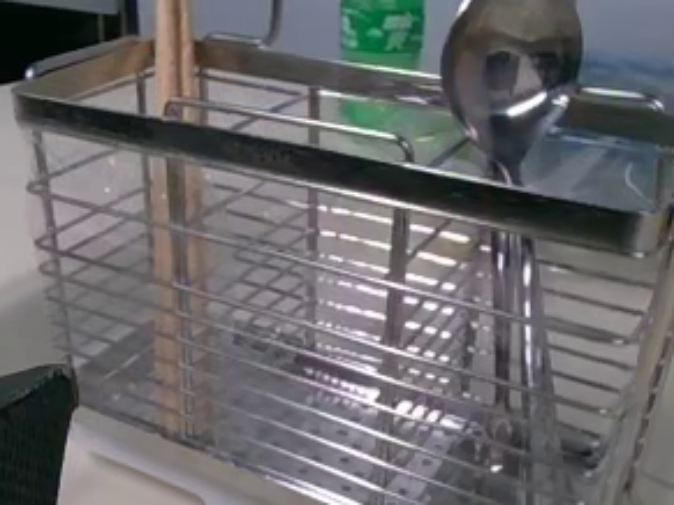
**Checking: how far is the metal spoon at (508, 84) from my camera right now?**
approximately 28.2 centimetres

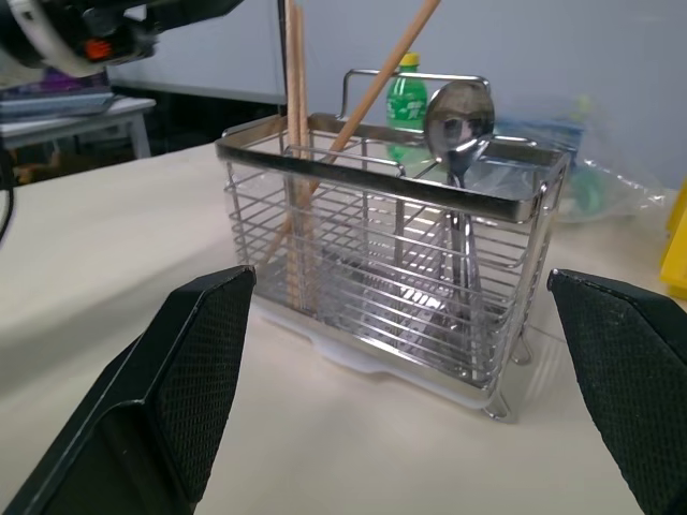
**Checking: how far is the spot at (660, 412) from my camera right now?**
approximately 6.5 centimetres

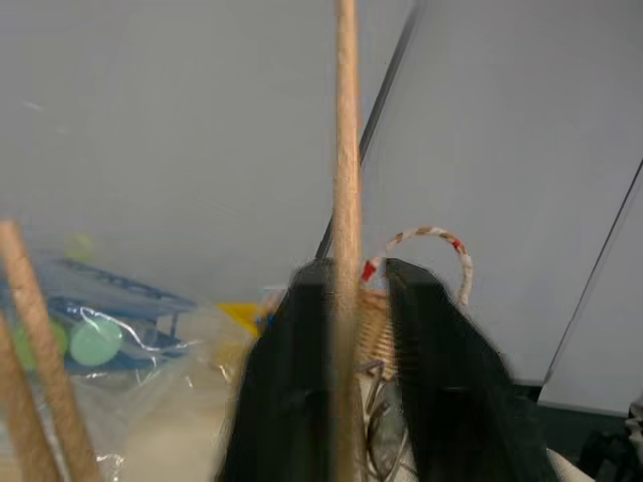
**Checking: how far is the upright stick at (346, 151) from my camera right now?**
approximately 9.6 centimetres

